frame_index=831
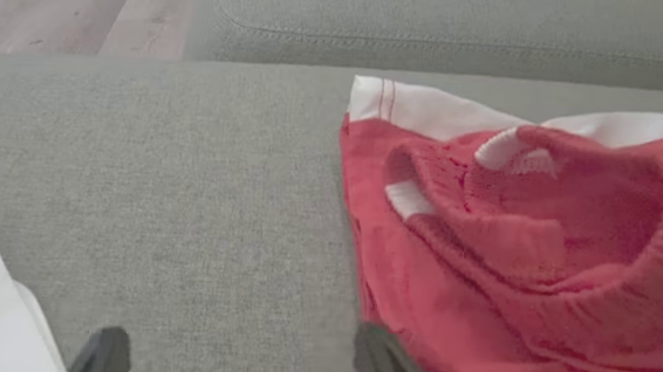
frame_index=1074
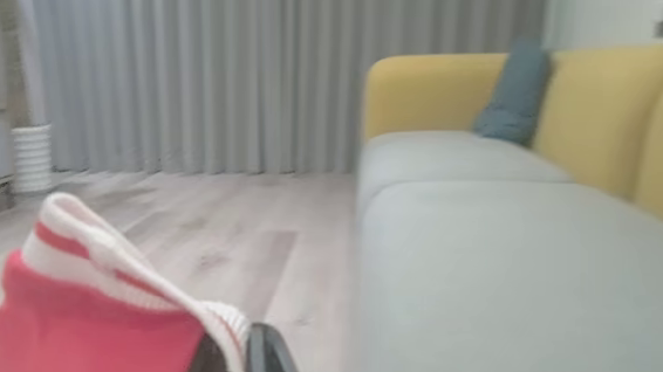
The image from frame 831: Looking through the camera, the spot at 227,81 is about 0.345m away.
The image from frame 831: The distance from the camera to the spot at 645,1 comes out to 0.661m.
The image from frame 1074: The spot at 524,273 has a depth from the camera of 0.789m.
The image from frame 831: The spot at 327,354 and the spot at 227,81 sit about 0.212m from each other.
